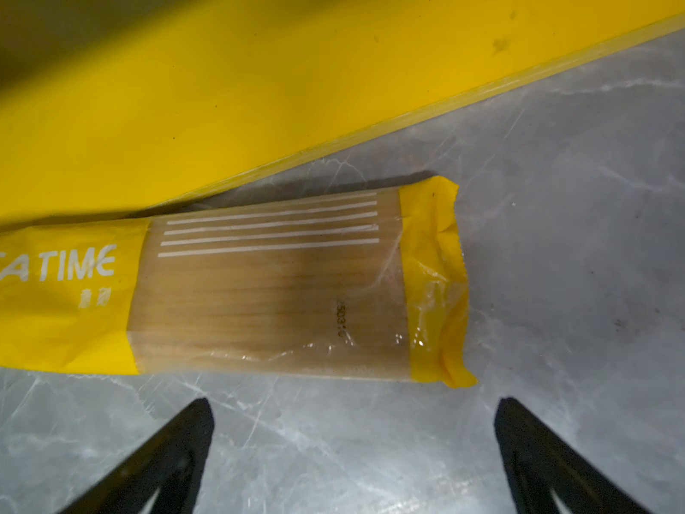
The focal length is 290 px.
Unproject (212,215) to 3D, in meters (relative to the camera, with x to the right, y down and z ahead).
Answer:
(-0.065, -0.020, 0.147)

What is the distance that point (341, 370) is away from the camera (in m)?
0.125

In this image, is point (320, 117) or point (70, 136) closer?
point (320, 117)

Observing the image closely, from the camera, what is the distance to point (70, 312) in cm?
14.9

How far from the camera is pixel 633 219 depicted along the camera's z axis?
12.7cm

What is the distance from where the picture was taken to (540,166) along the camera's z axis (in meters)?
0.138

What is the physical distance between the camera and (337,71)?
0.157m

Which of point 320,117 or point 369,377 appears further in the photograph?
point 320,117

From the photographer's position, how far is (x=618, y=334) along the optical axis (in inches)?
4.89

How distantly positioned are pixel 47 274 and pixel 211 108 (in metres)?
0.120

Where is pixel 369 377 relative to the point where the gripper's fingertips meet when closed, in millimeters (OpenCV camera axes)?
(10, 1, 29)

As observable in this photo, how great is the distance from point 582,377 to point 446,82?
0.474 ft

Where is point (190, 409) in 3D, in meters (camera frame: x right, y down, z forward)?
(-0.045, 0.043, 0.089)

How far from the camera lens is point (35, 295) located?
153 mm

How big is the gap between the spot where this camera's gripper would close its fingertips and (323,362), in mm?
31

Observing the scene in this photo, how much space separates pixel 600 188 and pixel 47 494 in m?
0.340

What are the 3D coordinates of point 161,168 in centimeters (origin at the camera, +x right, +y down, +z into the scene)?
(-11.0, -5.1, 17.7)

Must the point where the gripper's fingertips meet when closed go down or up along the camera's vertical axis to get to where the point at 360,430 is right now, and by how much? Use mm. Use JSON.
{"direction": "down", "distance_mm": 33}

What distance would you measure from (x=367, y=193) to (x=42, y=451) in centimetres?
24.3

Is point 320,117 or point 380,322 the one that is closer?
point 380,322

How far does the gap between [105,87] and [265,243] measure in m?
0.166

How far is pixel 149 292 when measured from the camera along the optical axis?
0.140 m

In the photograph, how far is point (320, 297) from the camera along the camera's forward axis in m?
0.125

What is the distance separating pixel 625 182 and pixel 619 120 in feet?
0.096

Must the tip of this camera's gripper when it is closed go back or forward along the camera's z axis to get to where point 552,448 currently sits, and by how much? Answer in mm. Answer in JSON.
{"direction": "back", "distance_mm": 27}
